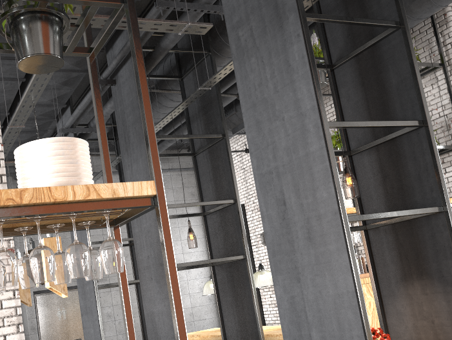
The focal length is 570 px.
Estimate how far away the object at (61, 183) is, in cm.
255.4
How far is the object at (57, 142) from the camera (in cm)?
258.2
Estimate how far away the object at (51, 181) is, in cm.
255.8
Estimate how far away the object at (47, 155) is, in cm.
257.6
